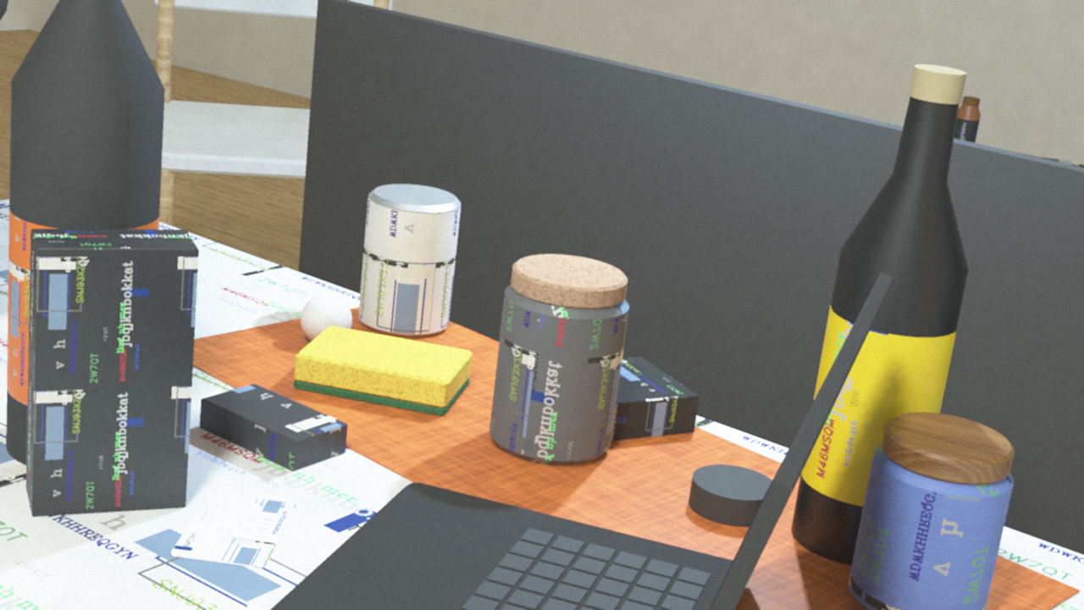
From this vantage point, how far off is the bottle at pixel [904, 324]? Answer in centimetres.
About 93.8 cm.
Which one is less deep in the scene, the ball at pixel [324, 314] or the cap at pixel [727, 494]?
The cap.
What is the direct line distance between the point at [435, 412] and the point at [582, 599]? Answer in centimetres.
About 29.1 cm.
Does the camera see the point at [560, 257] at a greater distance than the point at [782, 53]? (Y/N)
N.
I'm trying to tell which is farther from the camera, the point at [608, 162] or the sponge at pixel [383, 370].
The point at [608, 162].
